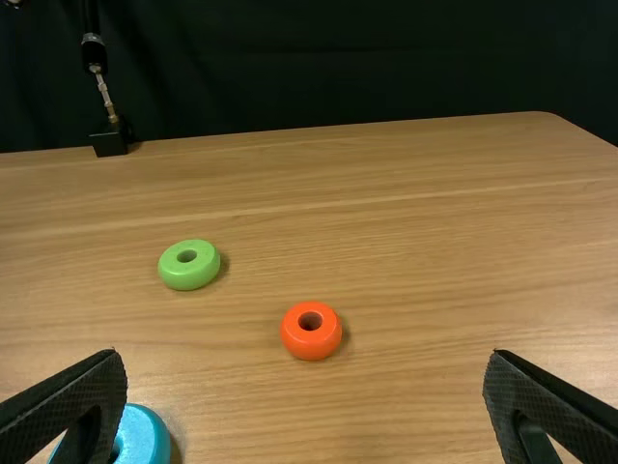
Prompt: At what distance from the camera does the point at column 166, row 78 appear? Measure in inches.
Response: 26 in.

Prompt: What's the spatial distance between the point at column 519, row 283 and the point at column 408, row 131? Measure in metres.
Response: 0.33 m.

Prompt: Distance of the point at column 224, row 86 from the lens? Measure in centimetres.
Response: 67 cm.

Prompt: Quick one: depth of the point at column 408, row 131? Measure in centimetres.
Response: 57 cm.

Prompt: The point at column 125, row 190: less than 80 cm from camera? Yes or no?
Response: Yes.

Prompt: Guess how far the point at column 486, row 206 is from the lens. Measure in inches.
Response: 16 in.

